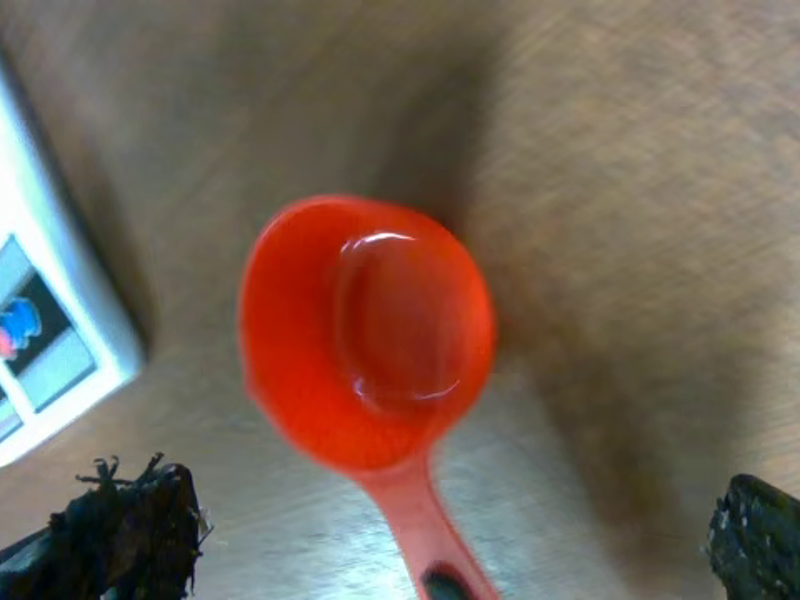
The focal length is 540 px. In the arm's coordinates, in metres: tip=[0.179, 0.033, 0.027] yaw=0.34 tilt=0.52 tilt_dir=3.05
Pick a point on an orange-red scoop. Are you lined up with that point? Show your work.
Orange-red scoop: at (365, 317)
Where the gripper would land: (541, 414)
Offset right in the picture ≈ -0.042 m
Offset up in the picture ≈ 0.021 m
Picture right, in the arm's axes = (cos(yaw), sin(yaw)) = (cos(0.34), sin(0.34)) = (0.943, 0.333)
Picture up, in the arm's axes = (-sin(yaw), cos(yaw)) = (-0.333, 0.943)
Move = offset right · picture right + offset up · picture up = -0.042 · (0.943, 0.333) + 0.021 · (-0.333, 0.943) = (-0.047, 0.006) m
Target = tip + move = (0.179, 0.033) + (-0.047, 0.006) = (0.132, 0.039) m
Length of the move = √((-0.047)² + 0.006²) = 0.047 m
Lined up (within 0.02 m)? 0.047 ≥ 0.02, so no
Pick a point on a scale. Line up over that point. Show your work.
Scale: at (37, 340)
Where the gripper would land: (541, 414)
Offset right in the picture ≈ -0.193 m
Offset up in the picture ≈ -0.005 m (measured parallel to the ground, though from here the point appears above the landing spot)
Picture right, in the arm's axes = (cos(yaw), sin(yaw)) = (cos(0.34), sin(0.34)) = (0.943, 0.333)
Picture up, in the arm's axes = (-sin(yaw), cos(yaw)) = (-0.333, 0.943)
Move = offset right · picture right + offset up · picture up = -0.193 · (0.943, 0.333) + (-0.005) · (-0.333, 0.943) = (-0.180, -0.069) m
Target = tip + move = (0.179, 0.033) + (-0.180, -0.069) = (-0.001, -0.036) m
Length of the move = √((-0.180)² + (-0.069)²) = 0.193 m
Lined up before the move (within 0.02 m)? 0.193 ≥ 0.02, so no
